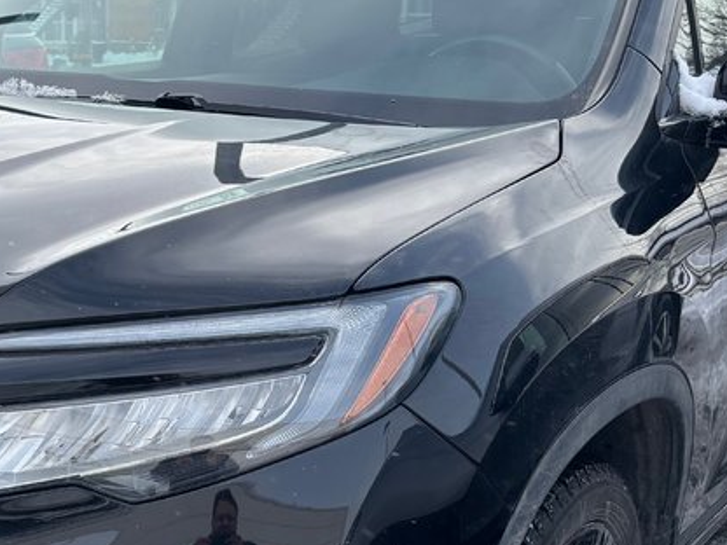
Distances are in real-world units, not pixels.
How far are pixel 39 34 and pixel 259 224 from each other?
145 centimetres

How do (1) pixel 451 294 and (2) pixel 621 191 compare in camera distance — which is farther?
(2) pixel 621 191

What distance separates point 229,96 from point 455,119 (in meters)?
0.46

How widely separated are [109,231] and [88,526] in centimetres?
44

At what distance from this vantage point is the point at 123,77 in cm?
290

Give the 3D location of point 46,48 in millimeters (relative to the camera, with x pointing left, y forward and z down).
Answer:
(696, 3121, -495)

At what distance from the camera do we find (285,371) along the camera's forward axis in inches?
69.3

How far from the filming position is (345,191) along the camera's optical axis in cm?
209

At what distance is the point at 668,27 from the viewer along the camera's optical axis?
9.16 feet

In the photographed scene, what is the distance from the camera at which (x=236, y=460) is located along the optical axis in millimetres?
1703

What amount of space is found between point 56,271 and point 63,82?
117 centimetres

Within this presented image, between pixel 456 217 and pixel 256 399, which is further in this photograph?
pixel 456 217

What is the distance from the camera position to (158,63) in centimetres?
298

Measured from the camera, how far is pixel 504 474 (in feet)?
6.35

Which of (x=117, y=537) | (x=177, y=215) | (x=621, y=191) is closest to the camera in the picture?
(x=117, y=537)

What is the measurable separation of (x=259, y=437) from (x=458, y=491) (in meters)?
0.29

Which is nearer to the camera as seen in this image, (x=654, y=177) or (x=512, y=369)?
(x=512, y=369)

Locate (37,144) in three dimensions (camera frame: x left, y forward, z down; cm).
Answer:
(54, 233, -21)

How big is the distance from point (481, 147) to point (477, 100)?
1.07 ft

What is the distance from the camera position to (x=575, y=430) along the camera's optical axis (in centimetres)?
213

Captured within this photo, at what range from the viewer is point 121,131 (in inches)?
95.7

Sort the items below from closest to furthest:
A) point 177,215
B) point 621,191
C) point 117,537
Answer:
1. point 117,537
2. point 177,215
3. point 621,191

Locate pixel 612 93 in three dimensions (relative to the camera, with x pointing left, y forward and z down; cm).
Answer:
(-43, 260, -31)
